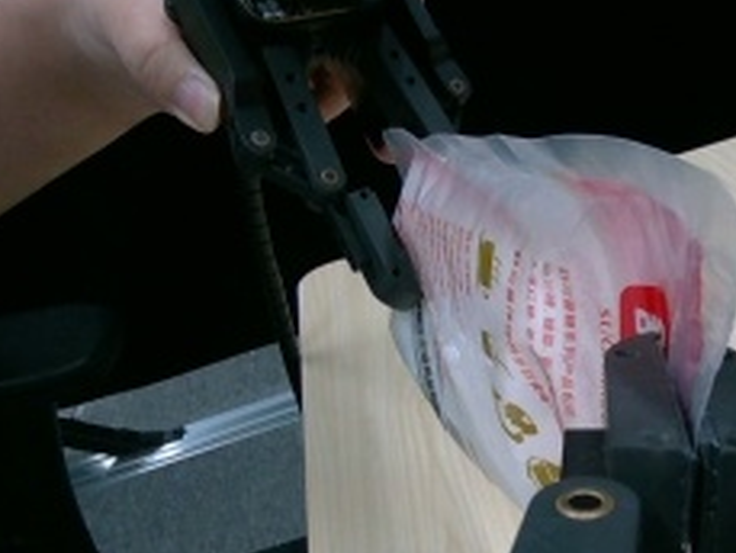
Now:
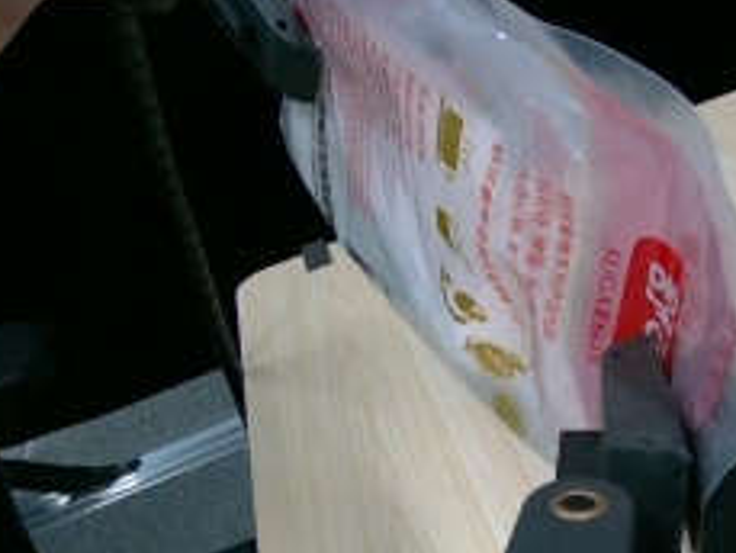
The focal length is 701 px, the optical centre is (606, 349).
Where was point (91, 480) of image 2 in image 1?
[137, 445]
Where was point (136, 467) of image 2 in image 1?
[180, 436]
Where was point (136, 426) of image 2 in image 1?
[183, 394]
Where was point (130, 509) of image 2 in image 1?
[171, 477]
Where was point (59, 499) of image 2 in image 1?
[105, 461]
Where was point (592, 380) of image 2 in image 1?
hidden
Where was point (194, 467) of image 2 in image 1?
[235, 441]
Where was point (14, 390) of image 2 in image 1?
[79, 376]
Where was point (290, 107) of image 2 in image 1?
moved
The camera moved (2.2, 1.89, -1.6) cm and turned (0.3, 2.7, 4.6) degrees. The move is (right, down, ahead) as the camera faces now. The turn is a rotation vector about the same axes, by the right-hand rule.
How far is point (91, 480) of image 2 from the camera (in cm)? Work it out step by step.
In image 1: (137, 445)
Lens distortion: small
Corrected for the turn = (137, 445) rotated by (-0.3, -2.7, -4.6) degrees = (97, 492)
Shift in y = 492 - 480 = 12 px
Pixels from centre = 492 - 349 = 143 px
Depth = (focal length × move down - pixels from centre × move ahead) / shift = (701 × 1.89 - 143 × (-1.6)) / 12 = (1324.89 - (-228.8)) / 12 = 1553.69 / 12 = 129.5 cm
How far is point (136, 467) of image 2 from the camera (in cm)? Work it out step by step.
In image 1: (180, 436)
Lens distortion: small
Corrected for the turn = (180, 436) rotated by (-0.3, -2.7, -4.6) degrees = (142, 479)
Shift in y = 479 - 467 = 12 px
Pixels from centre = 479 - 349 = 130 px
Depth = (focal length × move down - pixels from centre × move ahead) / shift = (701 × 1.89 - 130 × (-1.6)) / 12 = (1324.89 - (-208)) / 12 = 1532.89 / 12 = 127.7 cm
